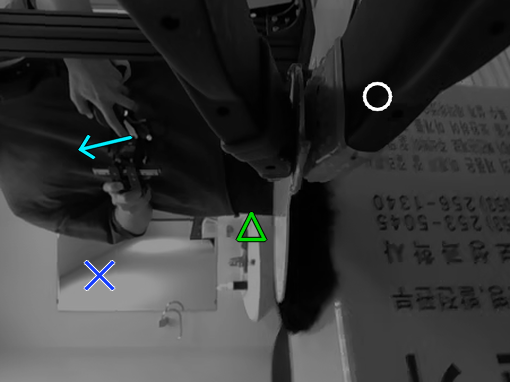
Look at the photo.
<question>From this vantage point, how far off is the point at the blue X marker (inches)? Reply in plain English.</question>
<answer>112.3 inches or so.</answer>
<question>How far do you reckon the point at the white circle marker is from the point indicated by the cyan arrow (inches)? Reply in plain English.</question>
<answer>About 37.7 inches apart.</answer>
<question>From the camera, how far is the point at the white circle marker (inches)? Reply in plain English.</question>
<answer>It's 3.3 inches away.</answer>
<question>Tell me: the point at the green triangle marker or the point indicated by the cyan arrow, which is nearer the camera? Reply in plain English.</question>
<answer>The point indicated by the cyan arrow is closest.</answer>
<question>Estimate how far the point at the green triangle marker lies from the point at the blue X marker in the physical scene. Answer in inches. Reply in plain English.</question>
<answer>They're about 41.9 inches apart.</answer>
